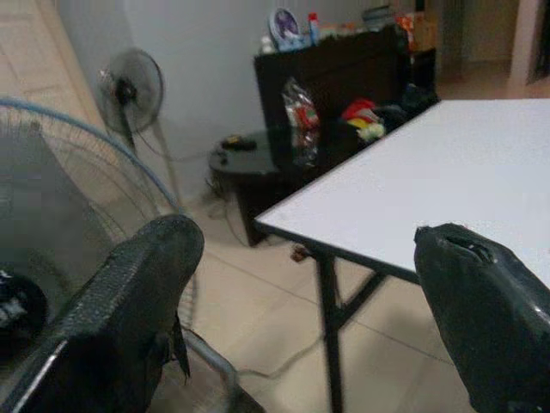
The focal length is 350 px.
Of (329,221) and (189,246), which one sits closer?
(189,246)

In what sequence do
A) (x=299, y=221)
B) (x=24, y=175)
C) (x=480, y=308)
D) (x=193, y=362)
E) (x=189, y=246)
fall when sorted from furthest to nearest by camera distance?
(x=193, y=362)
(x=299, y=221)
(x=24, y=175)
(x=189, y=246)
(x=480, y=308)

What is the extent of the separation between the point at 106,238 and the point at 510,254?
440mm

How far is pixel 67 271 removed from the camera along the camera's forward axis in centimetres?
40.3

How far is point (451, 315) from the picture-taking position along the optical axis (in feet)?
0.265

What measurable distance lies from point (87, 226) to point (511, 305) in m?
0.444

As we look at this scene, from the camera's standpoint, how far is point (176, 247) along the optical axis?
0.083 meters

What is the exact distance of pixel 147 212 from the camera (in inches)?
18.04

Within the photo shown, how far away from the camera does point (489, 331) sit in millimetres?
69

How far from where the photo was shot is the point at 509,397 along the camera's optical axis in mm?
65

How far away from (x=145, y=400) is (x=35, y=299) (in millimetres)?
390

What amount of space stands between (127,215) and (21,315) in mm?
151

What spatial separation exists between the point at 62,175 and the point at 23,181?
0.122 ft

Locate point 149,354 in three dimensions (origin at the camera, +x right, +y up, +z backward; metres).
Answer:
(-0.026, -0.030, -0.071)

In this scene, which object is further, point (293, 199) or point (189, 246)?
point (293, 199)

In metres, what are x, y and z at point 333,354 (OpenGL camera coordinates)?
(0.104, -0.273, -0.642)

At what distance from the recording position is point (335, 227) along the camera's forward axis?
0.456 meters

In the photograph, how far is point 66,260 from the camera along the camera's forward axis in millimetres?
403

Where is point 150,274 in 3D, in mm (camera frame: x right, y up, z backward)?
(-25, -14, -70)

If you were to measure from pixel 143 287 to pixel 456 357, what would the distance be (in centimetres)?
7.2

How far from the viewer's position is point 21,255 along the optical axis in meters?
0.380

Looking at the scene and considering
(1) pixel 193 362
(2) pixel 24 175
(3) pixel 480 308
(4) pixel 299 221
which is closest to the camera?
(3) pixel 480 308
